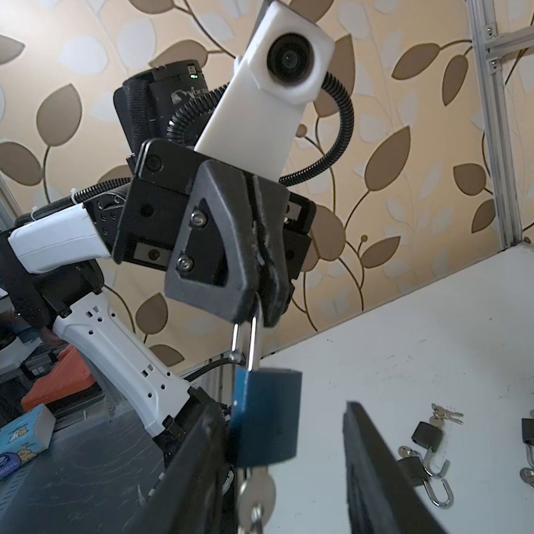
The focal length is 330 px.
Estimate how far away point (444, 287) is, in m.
0.735
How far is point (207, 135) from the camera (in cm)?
17.4
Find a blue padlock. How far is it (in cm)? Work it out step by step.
Location: (264, 415)
Endpoints: (229, 416), (299, 420)
Span in pixels = √((299 − 229)² + (420 − 416)²) = 70 px
Actual span ≈ 2.1 cm
Depth = focal length × actual span / span in pixels = 330 × 2.1 / 70 = 9.9 cm
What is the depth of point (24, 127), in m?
0.620
